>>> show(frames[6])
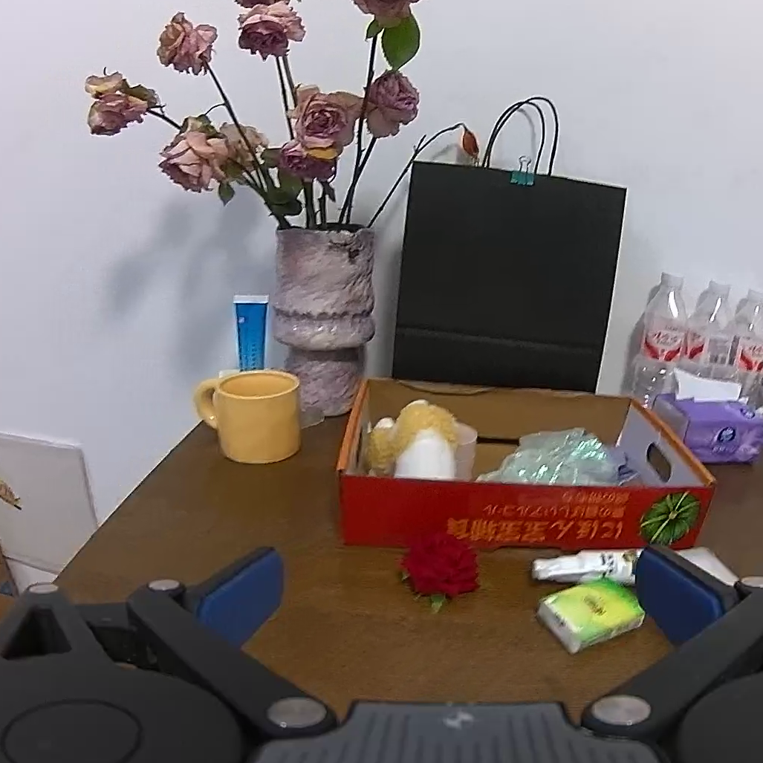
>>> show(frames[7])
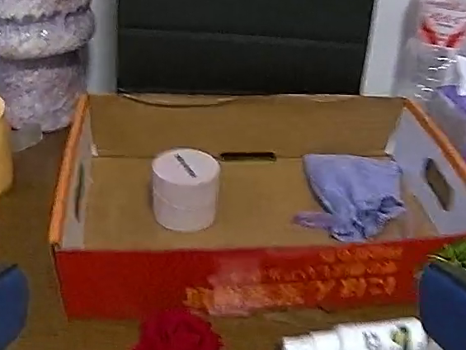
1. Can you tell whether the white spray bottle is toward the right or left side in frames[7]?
right
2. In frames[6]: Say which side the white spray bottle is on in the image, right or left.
right
